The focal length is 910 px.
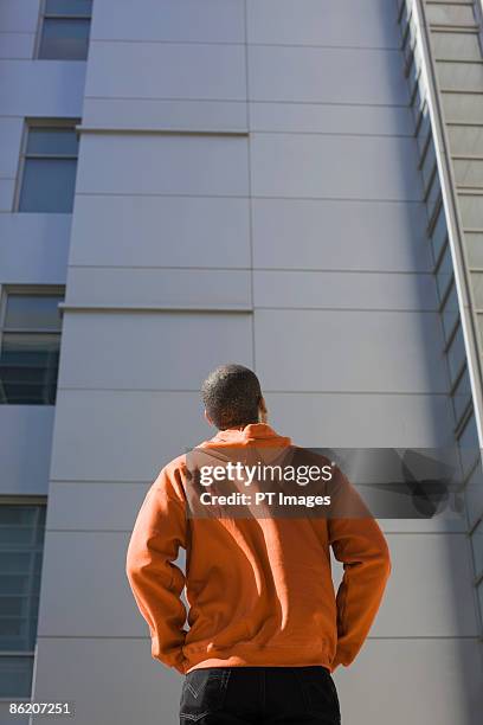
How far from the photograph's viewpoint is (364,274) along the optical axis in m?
11.4

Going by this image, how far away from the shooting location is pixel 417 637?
356 inches

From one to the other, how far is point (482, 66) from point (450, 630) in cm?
754

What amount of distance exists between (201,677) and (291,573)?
462mm

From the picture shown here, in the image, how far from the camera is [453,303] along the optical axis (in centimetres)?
1051

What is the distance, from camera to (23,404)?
35.5 feet

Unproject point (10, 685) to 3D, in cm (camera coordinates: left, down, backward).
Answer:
(234, 326, -916)

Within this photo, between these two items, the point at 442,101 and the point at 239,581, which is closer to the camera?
the point at 239,581

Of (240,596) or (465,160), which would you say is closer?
(240,596)

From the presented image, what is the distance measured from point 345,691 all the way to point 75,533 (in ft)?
10.3

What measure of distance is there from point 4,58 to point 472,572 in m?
9.96

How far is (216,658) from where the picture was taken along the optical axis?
3082mm

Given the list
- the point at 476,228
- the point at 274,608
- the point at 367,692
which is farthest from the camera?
the point at 476,228

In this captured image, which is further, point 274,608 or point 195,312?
point 195,312

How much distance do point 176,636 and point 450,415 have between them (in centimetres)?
758

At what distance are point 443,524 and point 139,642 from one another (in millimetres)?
3428

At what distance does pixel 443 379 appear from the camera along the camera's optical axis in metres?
10.6

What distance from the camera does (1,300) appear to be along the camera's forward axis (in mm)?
11727

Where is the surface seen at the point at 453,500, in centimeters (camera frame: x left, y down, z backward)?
(-229, 149, -977)

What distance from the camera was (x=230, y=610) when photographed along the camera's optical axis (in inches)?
124

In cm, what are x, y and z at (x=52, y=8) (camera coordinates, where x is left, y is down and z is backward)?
(303, -566, -1452)

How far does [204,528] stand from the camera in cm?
329

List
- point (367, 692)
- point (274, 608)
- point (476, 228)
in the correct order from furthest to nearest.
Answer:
point (476, 228), point (367, 692), point (274, 608)
